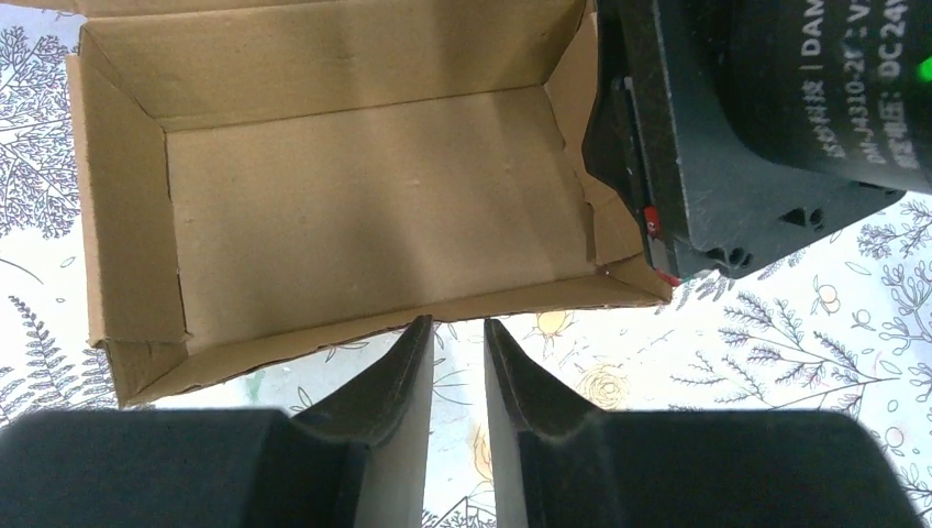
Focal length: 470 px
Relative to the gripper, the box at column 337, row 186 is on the left.
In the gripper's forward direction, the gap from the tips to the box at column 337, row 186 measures 72mm.
